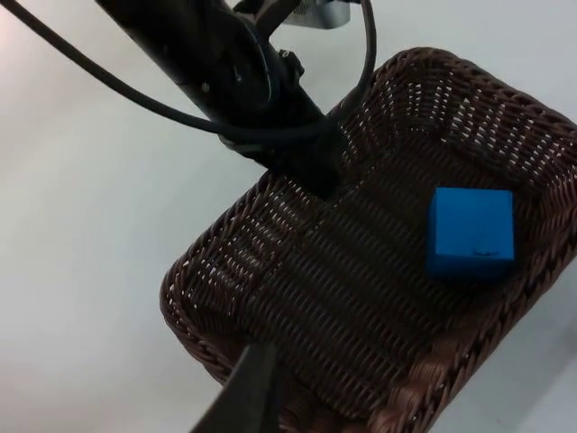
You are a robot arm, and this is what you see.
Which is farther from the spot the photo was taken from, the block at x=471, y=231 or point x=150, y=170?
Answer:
Point x=150, y=170.
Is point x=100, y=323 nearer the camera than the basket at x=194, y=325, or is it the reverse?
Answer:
The basket at x=194, y=325.
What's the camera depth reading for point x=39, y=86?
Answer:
22 in.
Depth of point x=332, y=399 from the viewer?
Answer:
15 in.
